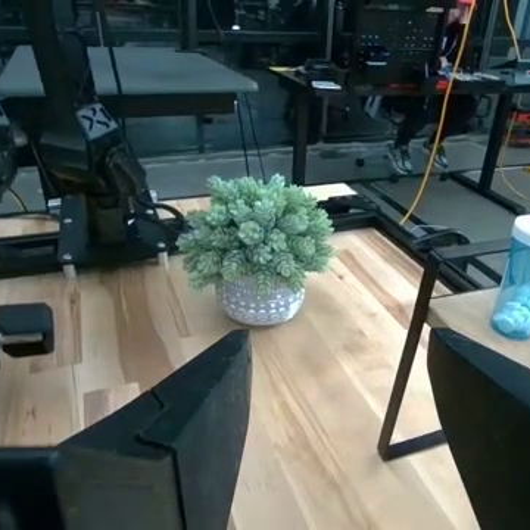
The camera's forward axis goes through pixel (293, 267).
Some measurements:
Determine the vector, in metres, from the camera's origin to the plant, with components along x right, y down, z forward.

(-0.041, -0.024, 0.415)

